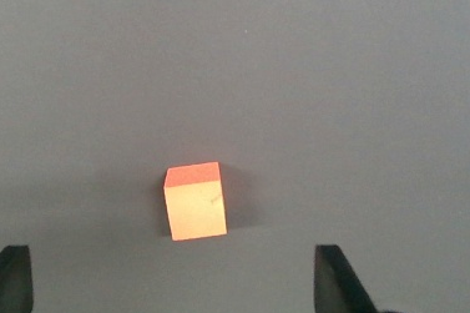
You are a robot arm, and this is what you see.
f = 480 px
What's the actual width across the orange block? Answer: Around 6.1 cm across.
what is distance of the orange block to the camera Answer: 52.0 cm or so.
